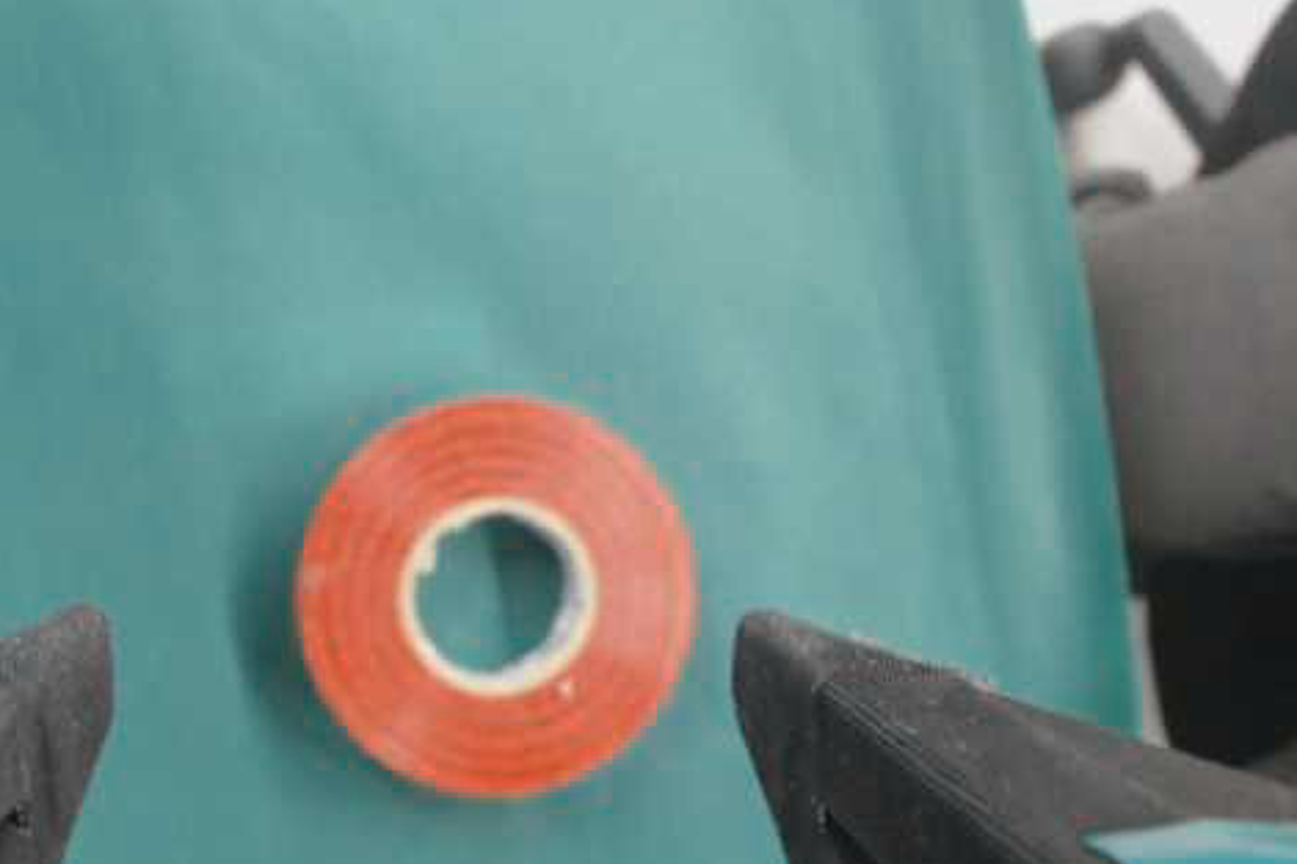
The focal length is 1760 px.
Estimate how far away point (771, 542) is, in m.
0.353
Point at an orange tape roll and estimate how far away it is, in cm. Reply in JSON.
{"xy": [520, 730], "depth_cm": 32.9}
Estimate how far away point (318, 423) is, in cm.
34.4
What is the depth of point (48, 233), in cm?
33.7
